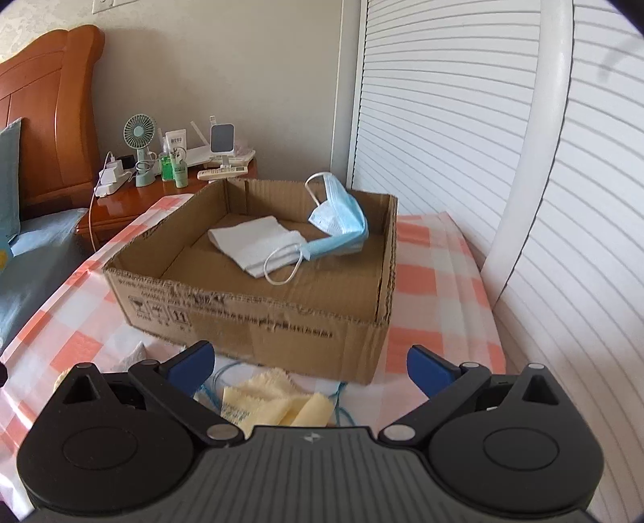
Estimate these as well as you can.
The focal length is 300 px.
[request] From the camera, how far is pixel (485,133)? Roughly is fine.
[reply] The camera is 37 cm from pixel (485,133).
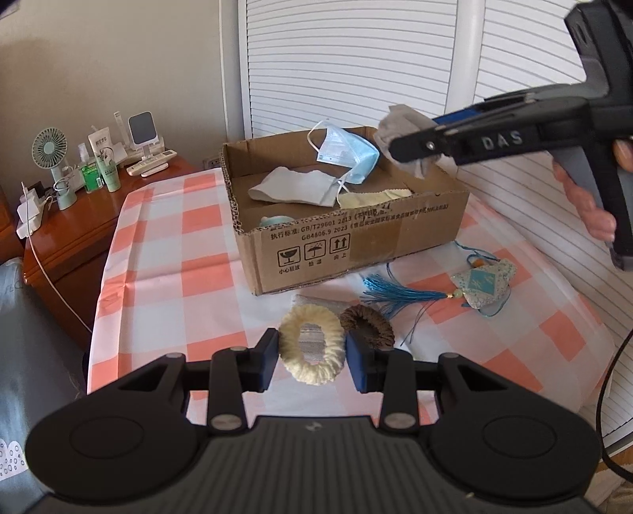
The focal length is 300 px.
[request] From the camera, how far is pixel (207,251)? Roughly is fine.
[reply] The camera is 33 cm from pixel (207,251).
